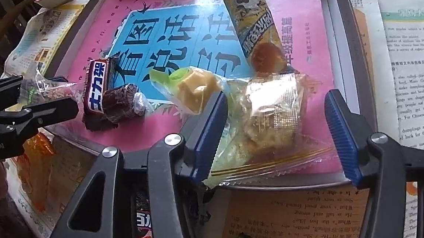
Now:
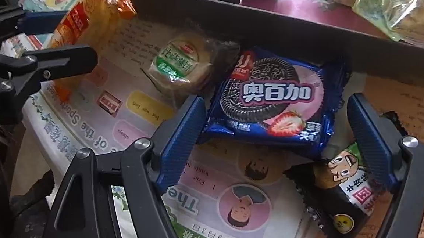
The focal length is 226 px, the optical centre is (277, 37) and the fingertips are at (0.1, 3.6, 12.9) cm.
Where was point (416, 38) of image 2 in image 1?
[257, 170]
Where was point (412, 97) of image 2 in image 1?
[286, 205]
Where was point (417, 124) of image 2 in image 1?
[292, 232]
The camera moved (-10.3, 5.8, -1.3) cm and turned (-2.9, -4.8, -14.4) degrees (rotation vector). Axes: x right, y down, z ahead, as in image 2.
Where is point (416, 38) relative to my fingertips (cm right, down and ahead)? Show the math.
In image 1: (257, 170)
Lens distortion: too large to triangulate
Depth ~ 11.8 cm
Right of the camera ~ 8.4 cm
Down from the camera ~ 0.1 cm
Offset = (right, down, depth) - fingertips = (8.4, 0.1, 11.8) - (0.1, 3.6, 12.9) = (8.3, -3.5, -1.1) cm
Would the fingertips close on that exact spot? no
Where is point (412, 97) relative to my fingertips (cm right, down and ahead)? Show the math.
In image 1: (286, 205)
Lens distortion: too large to triangulate
Depth ~ 13.3 cm
Right of the camera ~ 9.3 cm
Down from the camera ~ 4.2 cm
Offset = (right, down, depth) - fingertips = (9.3, 4.2, 13.3) - (0.1, 3.6, 12.9) = (9.2, 0.6, 0.4) cm
Would the fingertips close on that exact spot? no
